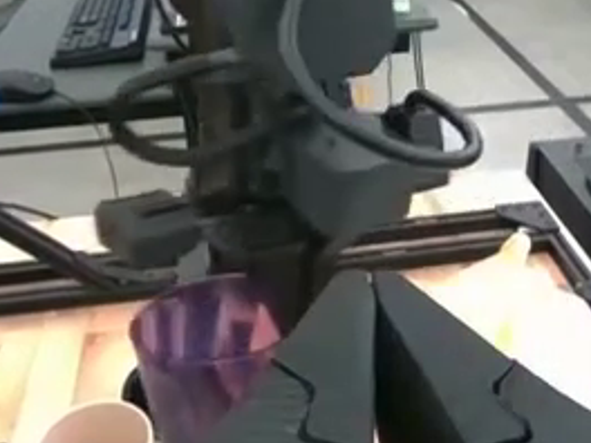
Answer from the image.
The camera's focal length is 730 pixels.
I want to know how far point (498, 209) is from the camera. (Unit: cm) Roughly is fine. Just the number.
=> 90
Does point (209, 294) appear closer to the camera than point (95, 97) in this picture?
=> Yes
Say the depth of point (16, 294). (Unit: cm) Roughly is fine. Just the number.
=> 83
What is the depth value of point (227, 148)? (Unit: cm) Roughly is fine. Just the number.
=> 34
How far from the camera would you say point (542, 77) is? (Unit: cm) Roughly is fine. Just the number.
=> 341
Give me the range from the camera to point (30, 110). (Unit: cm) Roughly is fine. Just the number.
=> 115
